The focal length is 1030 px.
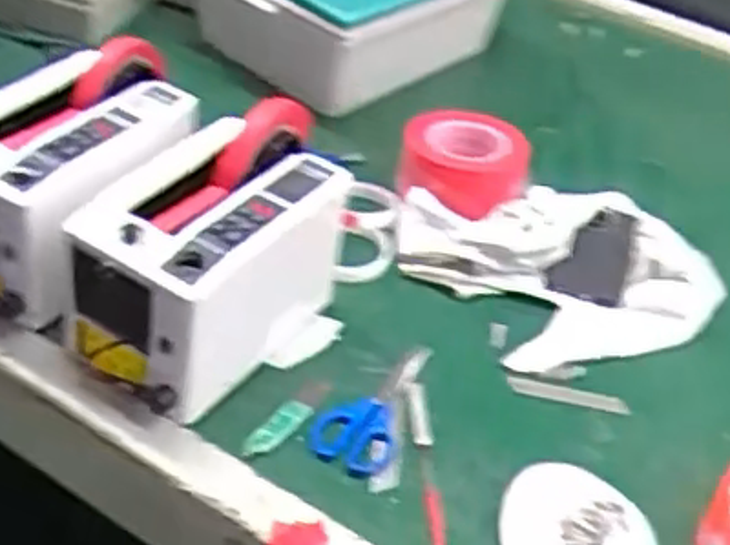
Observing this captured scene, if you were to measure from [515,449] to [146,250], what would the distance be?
35.2 cm

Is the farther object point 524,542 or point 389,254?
point 389,254

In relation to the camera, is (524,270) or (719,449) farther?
(524,270)

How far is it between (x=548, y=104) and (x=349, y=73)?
498mm

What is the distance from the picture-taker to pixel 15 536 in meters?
1.402

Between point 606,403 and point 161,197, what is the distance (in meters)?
0.431

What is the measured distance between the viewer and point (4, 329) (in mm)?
875

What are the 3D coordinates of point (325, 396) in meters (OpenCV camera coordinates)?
(-0.035, 0.109, 0.905)

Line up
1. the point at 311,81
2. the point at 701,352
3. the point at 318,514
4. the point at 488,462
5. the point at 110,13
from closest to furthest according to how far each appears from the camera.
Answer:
the point at 318,514
the point at 488,462
the point at 701,352
the point at 311,81
the point at 110,13

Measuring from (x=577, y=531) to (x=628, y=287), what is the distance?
1.005 ft

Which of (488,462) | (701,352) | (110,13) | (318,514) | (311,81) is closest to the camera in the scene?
(318,514)

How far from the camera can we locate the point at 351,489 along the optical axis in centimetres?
82.5

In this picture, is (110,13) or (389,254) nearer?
(389,254)

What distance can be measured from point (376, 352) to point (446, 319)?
85 millimetres

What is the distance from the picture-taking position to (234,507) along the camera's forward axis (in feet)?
2.563

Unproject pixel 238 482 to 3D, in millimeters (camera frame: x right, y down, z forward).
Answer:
(-100, 165, 806)

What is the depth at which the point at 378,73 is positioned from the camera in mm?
1219

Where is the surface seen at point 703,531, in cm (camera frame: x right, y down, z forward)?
(25.4, 19.5, 78.9)

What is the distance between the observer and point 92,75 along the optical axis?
95.5 centimetres

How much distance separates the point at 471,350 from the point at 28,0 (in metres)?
0.740

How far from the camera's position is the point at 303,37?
1.216m

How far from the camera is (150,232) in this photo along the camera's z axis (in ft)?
2.660

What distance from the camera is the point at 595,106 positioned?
5.180 ft
